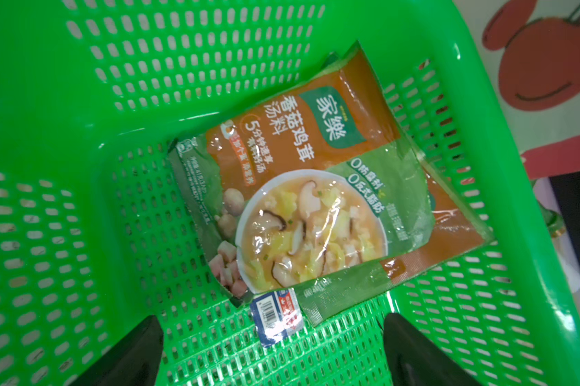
Centering the tool tip on the packet near [301, 181] calls for a sideways translation of 1.9 cm to the right.
To line the gripper up with the packet near [301, 181] in its own frame, it must move 2.7 cm up.
Moving straight along its axis, the tool tip reaches the level of the packet near [301, 181] after 7.9 cm.
